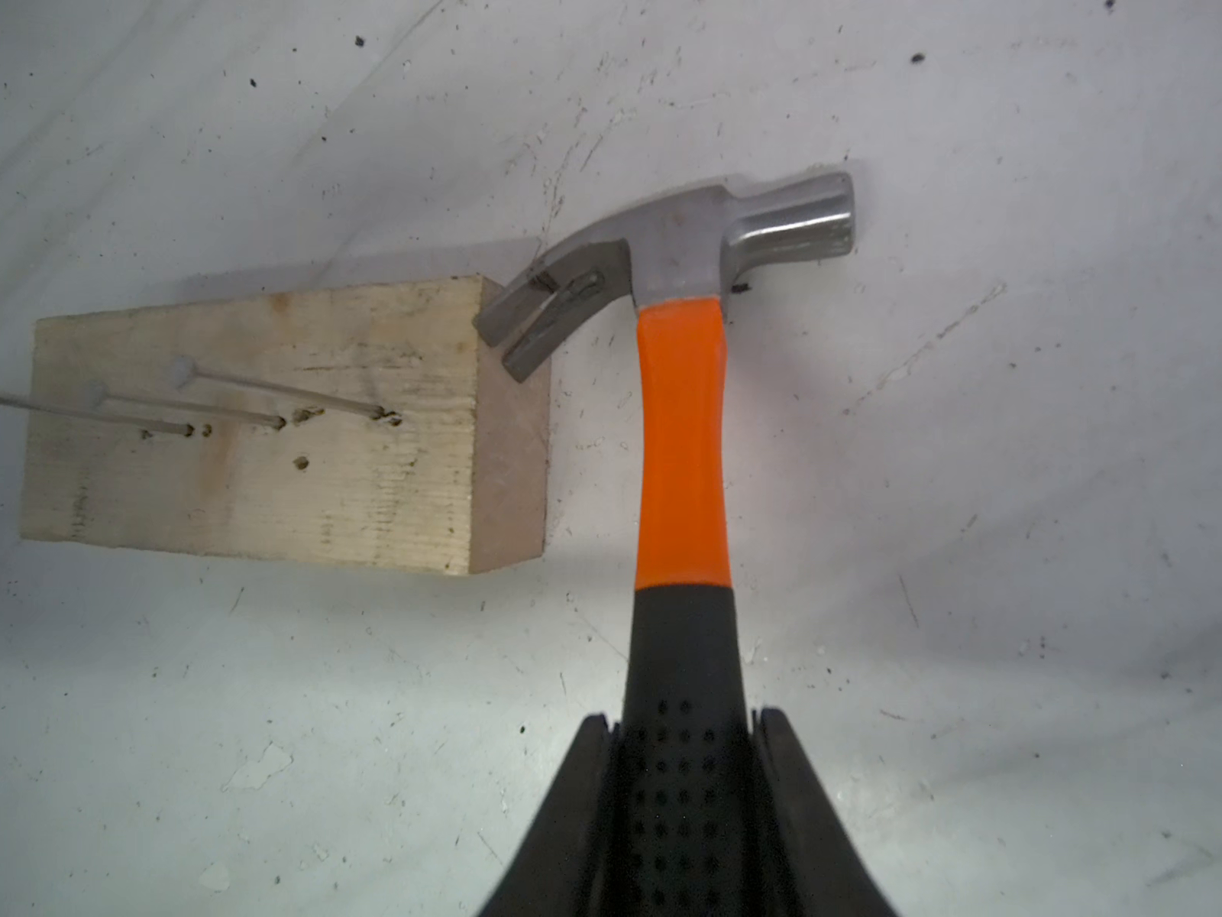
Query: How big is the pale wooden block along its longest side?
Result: Approx. 16.3 cm
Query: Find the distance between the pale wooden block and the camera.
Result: Approx. 16.3 cm
